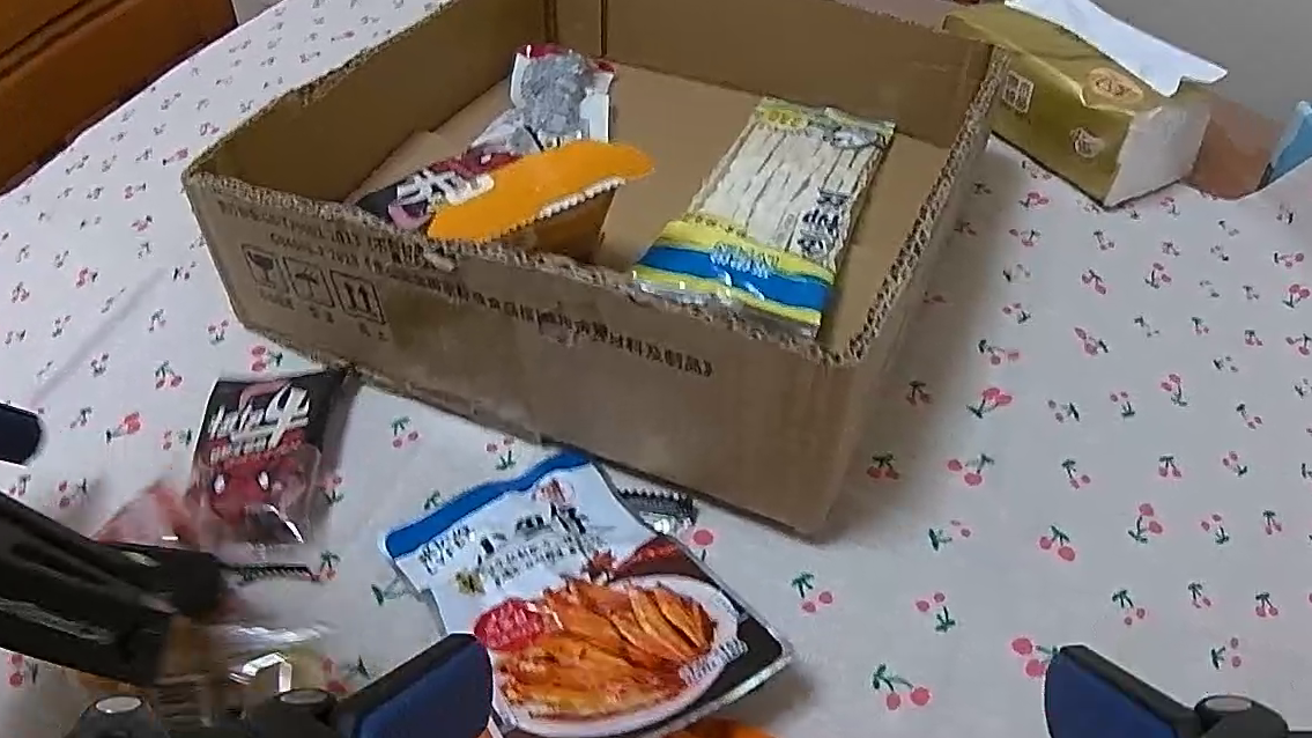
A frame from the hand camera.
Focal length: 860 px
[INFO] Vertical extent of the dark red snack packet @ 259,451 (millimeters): 17
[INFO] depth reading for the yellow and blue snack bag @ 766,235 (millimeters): 312
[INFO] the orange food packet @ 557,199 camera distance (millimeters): 255
